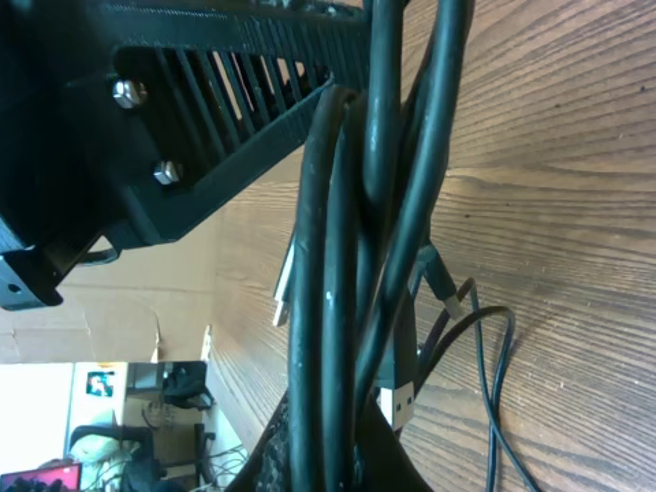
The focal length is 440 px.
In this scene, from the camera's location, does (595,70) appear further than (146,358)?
No

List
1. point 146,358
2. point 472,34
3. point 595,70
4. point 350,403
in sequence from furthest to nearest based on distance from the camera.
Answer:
point 146,358 > point 472,34 > point 595,70 > point 350,403

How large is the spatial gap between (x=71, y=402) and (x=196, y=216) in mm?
3998

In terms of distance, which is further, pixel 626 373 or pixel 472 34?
pixel 472 34

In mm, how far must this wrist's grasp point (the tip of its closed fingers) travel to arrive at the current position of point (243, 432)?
687

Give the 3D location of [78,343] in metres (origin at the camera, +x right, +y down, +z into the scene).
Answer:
(-0.463, 0.181, 0.836)

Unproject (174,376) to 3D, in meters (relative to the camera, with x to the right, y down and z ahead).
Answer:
(-1.212, 1.032, 3.545)

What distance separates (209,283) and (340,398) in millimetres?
916

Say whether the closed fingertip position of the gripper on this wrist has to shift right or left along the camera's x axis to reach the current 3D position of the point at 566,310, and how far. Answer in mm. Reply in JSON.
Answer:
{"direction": "right", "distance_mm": 139}

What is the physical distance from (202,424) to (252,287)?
340.2 cm

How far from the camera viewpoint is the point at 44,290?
10.7 cm

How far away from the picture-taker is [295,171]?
0.633 metres

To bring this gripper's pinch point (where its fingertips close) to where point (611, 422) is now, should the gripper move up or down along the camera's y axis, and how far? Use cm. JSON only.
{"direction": "down", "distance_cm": 6.0}

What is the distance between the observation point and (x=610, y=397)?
0.760 ft

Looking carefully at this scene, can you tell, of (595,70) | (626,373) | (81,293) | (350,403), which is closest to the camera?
(350,403)

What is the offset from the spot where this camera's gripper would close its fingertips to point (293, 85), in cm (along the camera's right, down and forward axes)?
(-1.2, -7.4, 1.5)

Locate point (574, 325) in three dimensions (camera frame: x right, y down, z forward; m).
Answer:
(0.144, 0.047, 0.253)

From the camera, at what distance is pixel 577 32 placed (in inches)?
10.56

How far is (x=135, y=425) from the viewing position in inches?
137.54

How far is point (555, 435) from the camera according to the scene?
0.842 feet

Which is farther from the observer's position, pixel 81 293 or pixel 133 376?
pixel 133 376

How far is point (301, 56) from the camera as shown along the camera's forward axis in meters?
0.105

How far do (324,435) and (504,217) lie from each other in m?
0.275

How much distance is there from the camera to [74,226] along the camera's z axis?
114mm

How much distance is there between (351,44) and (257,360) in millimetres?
637

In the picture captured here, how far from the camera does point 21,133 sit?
0.321 feet
